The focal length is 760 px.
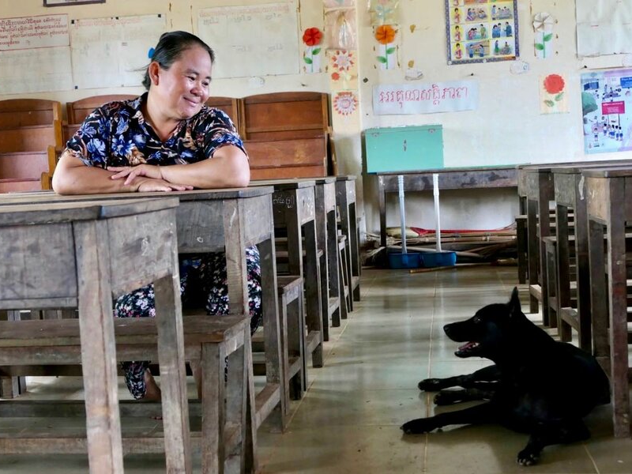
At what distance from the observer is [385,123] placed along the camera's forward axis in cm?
710

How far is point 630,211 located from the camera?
2.06 metres

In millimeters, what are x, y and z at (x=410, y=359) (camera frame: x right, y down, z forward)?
(405, 523, 3240)

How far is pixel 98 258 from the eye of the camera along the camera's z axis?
1.17 metres

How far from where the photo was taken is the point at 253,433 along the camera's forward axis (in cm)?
203

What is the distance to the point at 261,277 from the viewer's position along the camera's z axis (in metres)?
2.34

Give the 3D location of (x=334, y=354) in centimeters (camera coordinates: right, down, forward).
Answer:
(8, 53, 344)

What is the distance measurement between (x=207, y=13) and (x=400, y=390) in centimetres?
541

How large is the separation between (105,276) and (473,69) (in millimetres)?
6258

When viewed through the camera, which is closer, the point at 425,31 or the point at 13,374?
the point at 13,374

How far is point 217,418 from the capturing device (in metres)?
1.78

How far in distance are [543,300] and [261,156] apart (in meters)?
3.70

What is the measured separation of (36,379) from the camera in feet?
10.8

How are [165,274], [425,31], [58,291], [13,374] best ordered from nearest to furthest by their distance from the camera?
[58,291] < [165,274] < [13,374] < [425,31]

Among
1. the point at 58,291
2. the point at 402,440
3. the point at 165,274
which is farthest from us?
the point at 402,440

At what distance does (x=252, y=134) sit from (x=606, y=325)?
503 centimetres

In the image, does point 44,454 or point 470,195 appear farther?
point 470,195

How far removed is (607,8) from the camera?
6734 millimetres

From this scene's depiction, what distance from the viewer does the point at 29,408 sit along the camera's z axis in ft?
7.26

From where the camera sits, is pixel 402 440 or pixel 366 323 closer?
pixel 402 440

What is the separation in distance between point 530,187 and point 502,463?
2.30 m

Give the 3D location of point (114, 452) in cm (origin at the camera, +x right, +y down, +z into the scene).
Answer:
(-33, 35, 123)

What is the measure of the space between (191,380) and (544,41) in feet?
16.8
